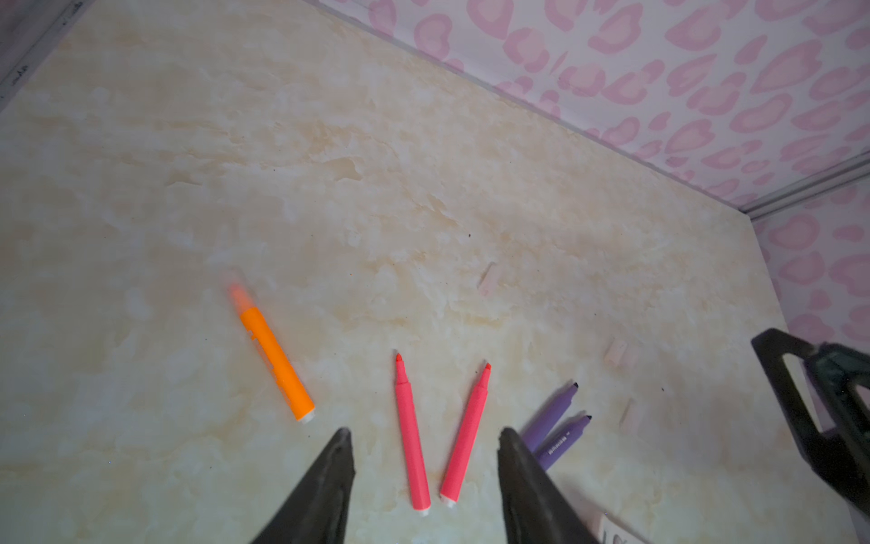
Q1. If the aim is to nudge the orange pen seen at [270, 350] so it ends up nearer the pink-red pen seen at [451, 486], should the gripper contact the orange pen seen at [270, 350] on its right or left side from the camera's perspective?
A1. left

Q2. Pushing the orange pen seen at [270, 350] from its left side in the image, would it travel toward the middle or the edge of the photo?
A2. the middle

